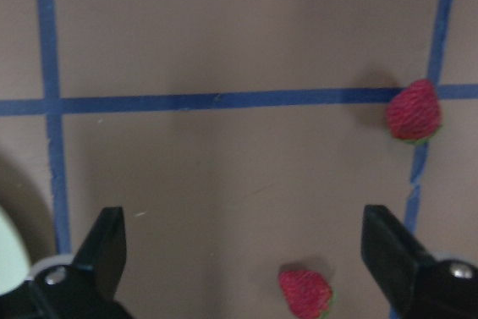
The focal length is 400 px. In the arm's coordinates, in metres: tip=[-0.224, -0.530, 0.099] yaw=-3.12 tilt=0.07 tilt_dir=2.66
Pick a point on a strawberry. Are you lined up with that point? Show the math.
Strawberry: at (413, 113)
Spot straight below the gripper: (225, 146)
Error right in the picture ≈ 0.108 m
Error up in the picture ≈ 0.024 m
Picture right, in the arm's axes = (cos(yaw), sin(yaw)) = (cos(-3.12), sin(-3.12)) = (-1.000, -0.022)
Picture up, in the arm's axes = (-sin(yaw), cos(yaw)) = (0.022, -1.000)
Move = error right * picture right + error up * picture up = 0.108 * (-1.000, -0.022) + 0.024 * (0.022, -1.000) = (-0.107, -0.026) m
New position = tip + move = (-0.224, -0.530) + (-0.107, -0.026) = (-0.331, -0.556) m
Length of the move = sqrt((-0.107)^2 + (-0.026)^2) = 0.110 m
Lined up (within 0.02 m)? 0.110 >= 0.02, so no
